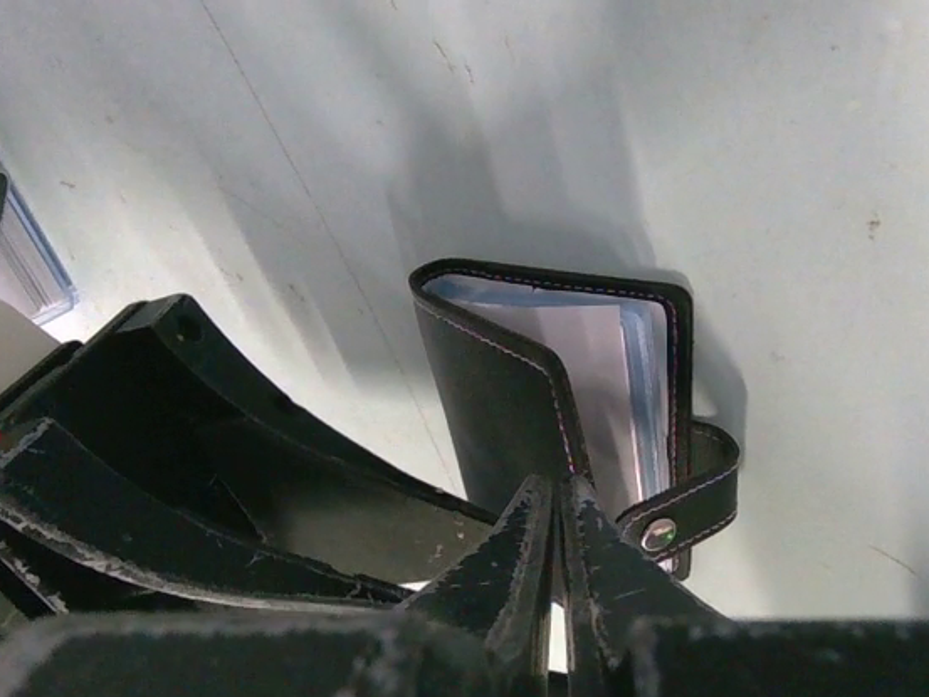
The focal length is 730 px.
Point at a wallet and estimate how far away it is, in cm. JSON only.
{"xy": [575, 326], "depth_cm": 17.7}
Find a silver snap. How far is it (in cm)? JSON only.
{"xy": [659, 533], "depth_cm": 16.8}
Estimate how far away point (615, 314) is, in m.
0.174
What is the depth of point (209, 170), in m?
0.232
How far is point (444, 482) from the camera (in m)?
0.267
